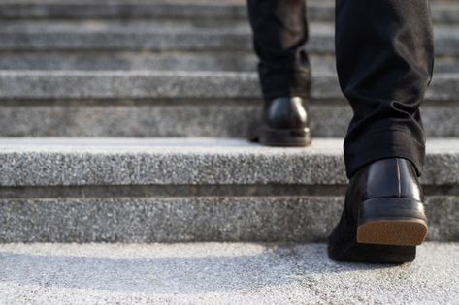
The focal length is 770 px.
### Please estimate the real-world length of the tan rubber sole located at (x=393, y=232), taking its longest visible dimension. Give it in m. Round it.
0.08 m

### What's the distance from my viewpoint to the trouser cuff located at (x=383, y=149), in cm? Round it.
89 cm

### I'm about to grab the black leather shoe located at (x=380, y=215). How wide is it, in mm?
102 mm

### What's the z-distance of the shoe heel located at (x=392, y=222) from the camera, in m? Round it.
0.86 m

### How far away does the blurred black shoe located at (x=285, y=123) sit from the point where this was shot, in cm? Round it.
115 cm

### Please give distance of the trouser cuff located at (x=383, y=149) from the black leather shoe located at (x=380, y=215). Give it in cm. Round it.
8 cm

